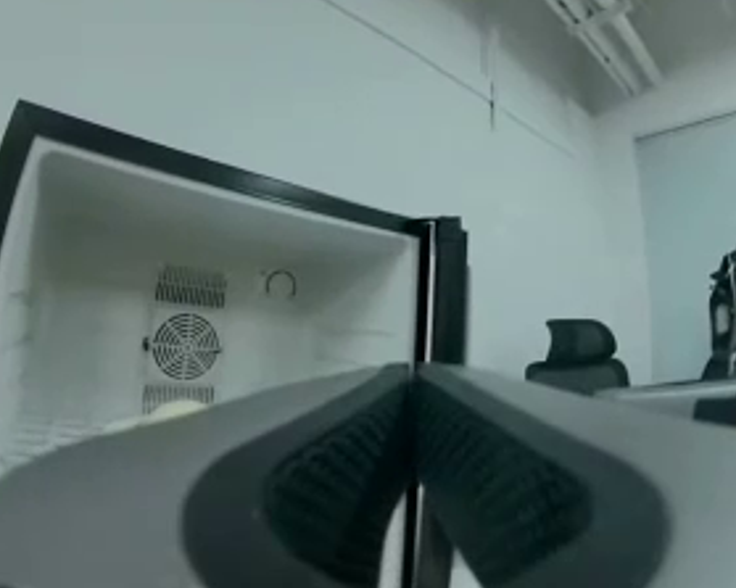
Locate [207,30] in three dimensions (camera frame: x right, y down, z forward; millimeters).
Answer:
(-472, -691, 904)

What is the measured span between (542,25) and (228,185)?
2804 millimetres

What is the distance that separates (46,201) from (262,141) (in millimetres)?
794

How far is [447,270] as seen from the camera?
1.417ft

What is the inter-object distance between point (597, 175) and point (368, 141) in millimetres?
2048

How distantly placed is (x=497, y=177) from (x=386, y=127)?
66.2 cm

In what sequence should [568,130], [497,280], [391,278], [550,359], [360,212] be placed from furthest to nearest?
[568,130] → [497,280] → [550,359] → [391,278] → [360,212]

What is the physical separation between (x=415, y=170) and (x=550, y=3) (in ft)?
4.340

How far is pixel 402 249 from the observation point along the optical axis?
0.455 metres

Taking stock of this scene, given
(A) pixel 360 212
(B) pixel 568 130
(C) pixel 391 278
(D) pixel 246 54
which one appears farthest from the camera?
(B) pixel 568 130

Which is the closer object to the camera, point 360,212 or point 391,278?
point 360,212

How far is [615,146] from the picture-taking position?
240.1 cm

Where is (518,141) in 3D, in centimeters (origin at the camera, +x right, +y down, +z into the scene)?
(76.7, -75.3, 181.8)

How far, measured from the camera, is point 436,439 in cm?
10.5

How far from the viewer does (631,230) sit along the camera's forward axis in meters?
2.334

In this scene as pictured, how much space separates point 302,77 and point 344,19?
33.1cm

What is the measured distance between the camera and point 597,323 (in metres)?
1.469

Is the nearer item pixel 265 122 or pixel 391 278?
pixel 391 278

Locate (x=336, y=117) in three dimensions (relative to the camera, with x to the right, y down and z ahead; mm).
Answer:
(-111, -551, 1174)

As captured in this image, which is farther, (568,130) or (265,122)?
(568,130)

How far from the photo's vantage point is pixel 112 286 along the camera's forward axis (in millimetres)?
447

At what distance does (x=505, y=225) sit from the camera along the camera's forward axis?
5.617 feet

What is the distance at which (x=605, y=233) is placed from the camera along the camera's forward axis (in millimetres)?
2468
